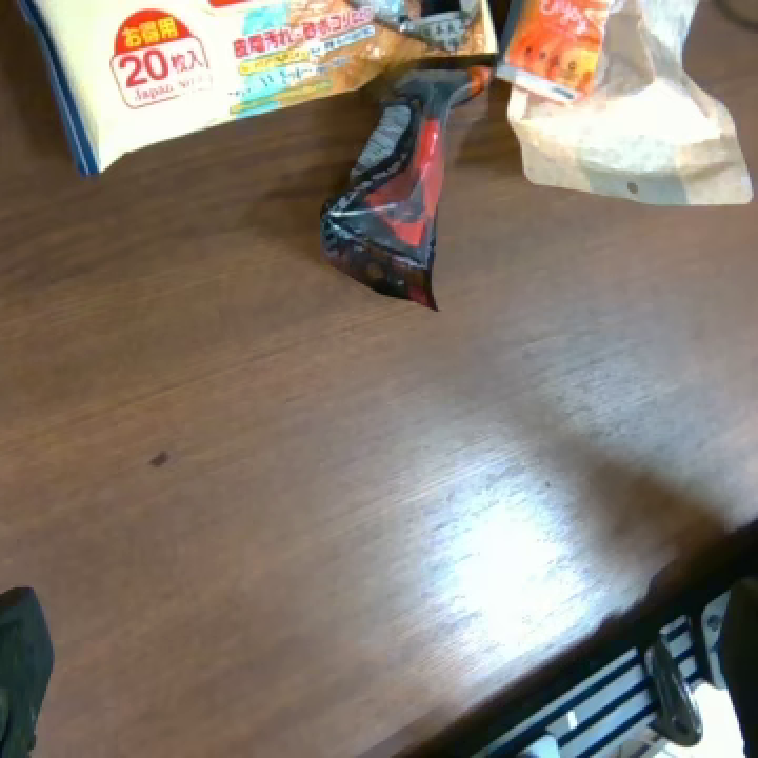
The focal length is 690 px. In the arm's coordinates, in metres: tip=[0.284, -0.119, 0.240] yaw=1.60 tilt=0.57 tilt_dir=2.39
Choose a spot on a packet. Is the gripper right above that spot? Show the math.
Packet: at (169, 66)
Going straight down, the gripper lands at: (166, 418)
Gap right in the image ≈ -0.002 m
Gap up in the image ≈ 0.152 m
Image right, in the arm's axes = (cos(yaw), sin(yaw)) = (cos(1.60), sin(1.60)) = (-0.029, 1.000)
Image up, in the arm's axes = (-sin(yaw), cos(yaw)) = (-1.000, -0.029)
Move = gap right × image right + gap up × image up = -0.002 × (-0.029, 1.000) + 0.152 × (-1.000, -0.029) = (-0.152, -0.006) m
Goal = tip + move = (0.284, -0.119) + (-0.152, -0.006) = (0.132, -0.125) m
Distance to move = √((-0.152)² + (-0.006)²) = 0.152 m
Lined up (within 0.02 m)? 0.152 ≥ 0.02, so no
